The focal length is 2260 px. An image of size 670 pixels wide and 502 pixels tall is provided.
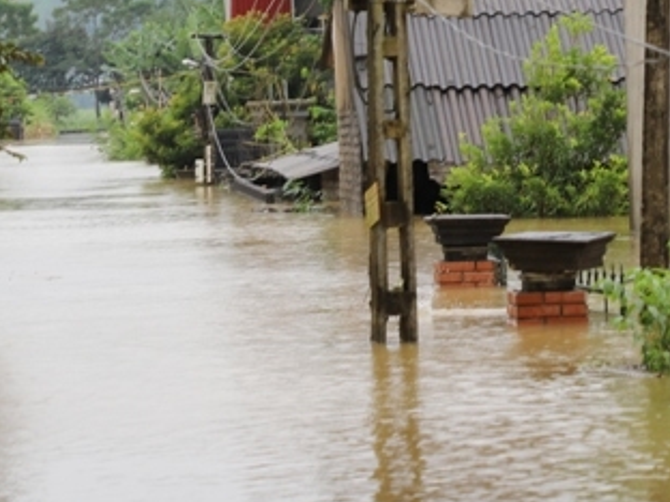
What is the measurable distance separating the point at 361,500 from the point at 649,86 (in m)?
8.72

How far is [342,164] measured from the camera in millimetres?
38207

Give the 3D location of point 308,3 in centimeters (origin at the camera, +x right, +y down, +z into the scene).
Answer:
(-67, -617, 5604)

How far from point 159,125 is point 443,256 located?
127 ft

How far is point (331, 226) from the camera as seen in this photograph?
34.5m

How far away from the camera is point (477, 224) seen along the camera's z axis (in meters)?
23.1

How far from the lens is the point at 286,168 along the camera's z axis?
142 ft

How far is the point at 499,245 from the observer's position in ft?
63.7

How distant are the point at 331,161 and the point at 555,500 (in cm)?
3065

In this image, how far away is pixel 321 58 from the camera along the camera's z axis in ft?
165

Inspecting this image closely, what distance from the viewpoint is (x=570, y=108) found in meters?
32.7

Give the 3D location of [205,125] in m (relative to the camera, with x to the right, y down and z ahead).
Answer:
(-3.26, -3.16, 56.99)

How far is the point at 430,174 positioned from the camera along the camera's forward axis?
112ft

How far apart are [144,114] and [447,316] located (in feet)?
151

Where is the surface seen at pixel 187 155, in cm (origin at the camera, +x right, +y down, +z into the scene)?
(-397, -259, 6136)

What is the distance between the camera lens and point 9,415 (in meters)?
14.7

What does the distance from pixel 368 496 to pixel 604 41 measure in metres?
25.0
